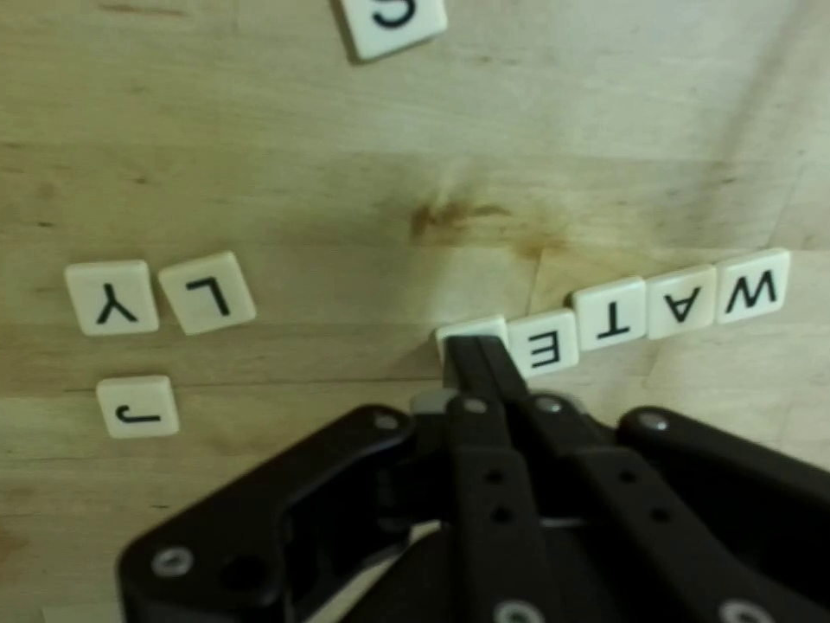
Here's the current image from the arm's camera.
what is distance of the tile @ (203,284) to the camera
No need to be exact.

Approximately 0.15 meters

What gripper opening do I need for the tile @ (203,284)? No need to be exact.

Approximately 0.02 meters

